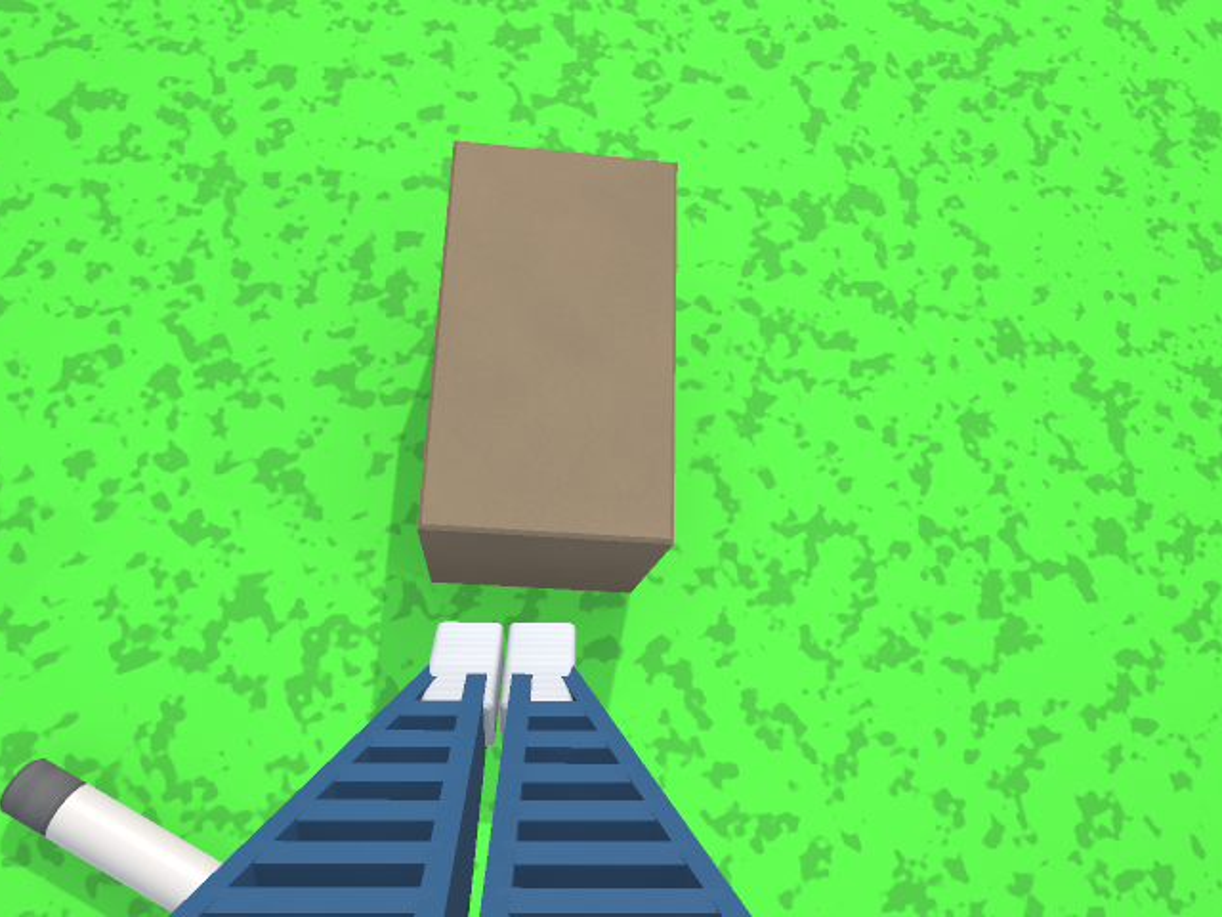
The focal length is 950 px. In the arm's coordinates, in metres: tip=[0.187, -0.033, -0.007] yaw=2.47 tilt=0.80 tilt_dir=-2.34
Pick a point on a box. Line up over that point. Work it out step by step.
Box: at (552, 371)
Spot straight below the gripper: (496, 690)
Error right in the image ≈ 0.007 m
Error up in the image ≈ 0.054 m
Image right, in the arm's axes = (cos(yaw), sin(yaw)) = (cos(2.47), sin(2.47)) = (-0.783, 0.622)
Image up, in the arm's axes = (-sin(yaw), cos(yaw)) = (-0.622, -0.783)
Move = error right × image right + error up × image up = 0.007 × (-0.783, 0.622) + 0.054 × (-0.622, -0.783) = (-0.039, -0.038) m
Goal = tip + move = (0.187, -0.033) + (-0.039, -0.038) = (0.148, -0.071) m
Length of the move = √((-0.039)² + (-0.038)²) = 0.054 m
Lined up before the move (within 0.02 m)? 0.054 ≥ 0.02, so no
